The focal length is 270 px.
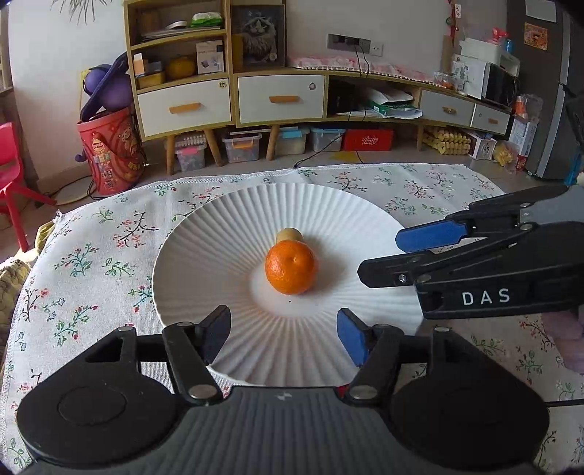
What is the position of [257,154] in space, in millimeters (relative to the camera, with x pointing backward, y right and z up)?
(-1155, -121, 423)

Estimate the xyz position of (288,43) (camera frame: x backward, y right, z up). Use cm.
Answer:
(-101.8, 1.8, 98.0)

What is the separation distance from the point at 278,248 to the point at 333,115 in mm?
1089

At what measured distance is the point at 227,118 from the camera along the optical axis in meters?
0.980

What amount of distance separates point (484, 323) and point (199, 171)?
1.144 meters

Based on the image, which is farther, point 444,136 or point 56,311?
point 444,136

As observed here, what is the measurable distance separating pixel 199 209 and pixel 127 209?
12.2 centimetres

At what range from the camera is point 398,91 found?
1133mm

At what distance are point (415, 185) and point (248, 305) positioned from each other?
33.2 centimetres

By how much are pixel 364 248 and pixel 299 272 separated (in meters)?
0.073

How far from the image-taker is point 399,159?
1.241 m

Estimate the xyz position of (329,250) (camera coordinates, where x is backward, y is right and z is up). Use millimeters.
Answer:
(-246, 40, 0)

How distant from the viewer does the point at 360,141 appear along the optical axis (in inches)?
48.71

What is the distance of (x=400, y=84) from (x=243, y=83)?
818 mm

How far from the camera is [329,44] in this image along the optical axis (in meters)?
1.058

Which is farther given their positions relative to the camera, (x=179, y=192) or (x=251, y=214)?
(x=179, y=192)

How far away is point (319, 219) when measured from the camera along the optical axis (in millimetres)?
263

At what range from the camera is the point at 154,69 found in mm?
821

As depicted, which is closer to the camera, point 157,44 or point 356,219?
point 356,219

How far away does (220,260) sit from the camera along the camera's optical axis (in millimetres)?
227

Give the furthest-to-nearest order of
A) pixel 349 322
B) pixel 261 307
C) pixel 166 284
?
pixel 261 307 → pixel 166 284 → pixel 349 322

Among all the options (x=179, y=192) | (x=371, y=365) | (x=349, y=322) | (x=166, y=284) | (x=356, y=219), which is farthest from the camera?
(x=179, y=192)

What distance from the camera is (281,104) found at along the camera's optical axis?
98.9 centimetres
